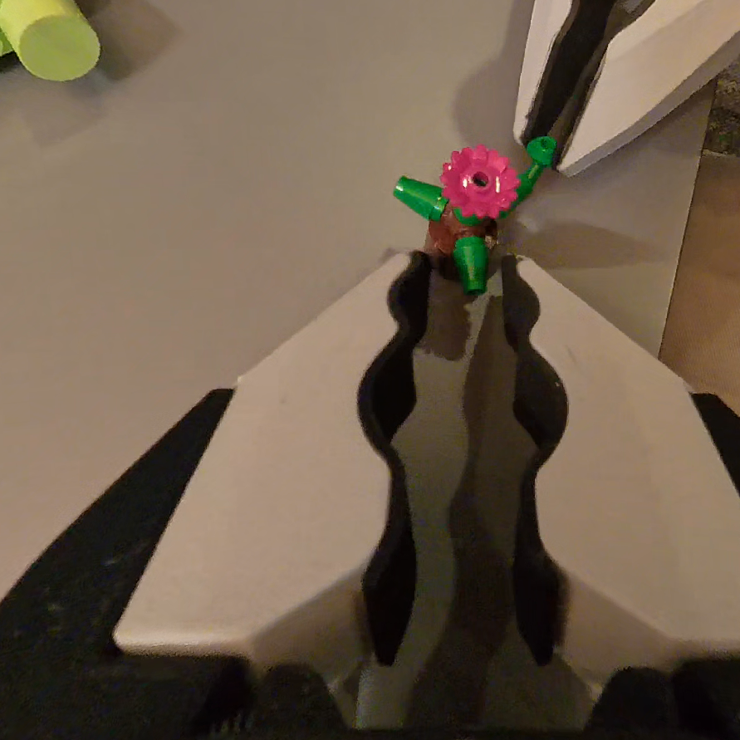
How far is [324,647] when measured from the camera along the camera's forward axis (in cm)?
7.0

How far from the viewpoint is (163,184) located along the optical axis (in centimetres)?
16.3

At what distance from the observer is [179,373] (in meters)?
0.15

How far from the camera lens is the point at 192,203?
0.532 feet

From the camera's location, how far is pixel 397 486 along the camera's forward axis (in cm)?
8.2

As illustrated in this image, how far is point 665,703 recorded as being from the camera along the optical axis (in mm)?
57
